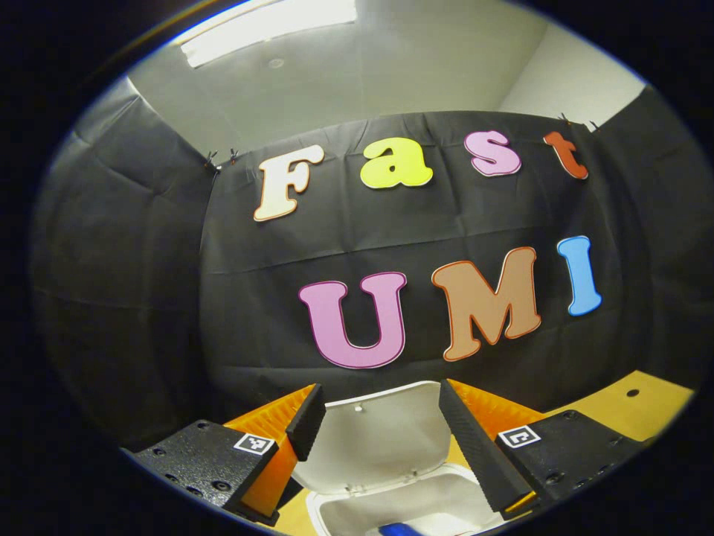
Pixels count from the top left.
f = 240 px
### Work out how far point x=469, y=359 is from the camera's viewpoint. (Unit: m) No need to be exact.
Point x=469, y=359 has a depth from the camera of 0.56 m.

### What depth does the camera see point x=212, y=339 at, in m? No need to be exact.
Point x=212, y=339 sits 0.65 m from the camera.

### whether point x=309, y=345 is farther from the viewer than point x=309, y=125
No.

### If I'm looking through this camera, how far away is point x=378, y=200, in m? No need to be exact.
In this image, the depth of point x=378, y=200 is roughly 0.67 m.

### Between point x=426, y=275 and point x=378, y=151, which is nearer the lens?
Of point x=378, y=151 and point x=426, y=275, the camera is closer to point x=426, y=275.

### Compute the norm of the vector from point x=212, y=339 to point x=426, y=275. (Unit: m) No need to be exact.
Going straight from point x=212, y=339 to point x=426, y=275 covers 0.72 m.

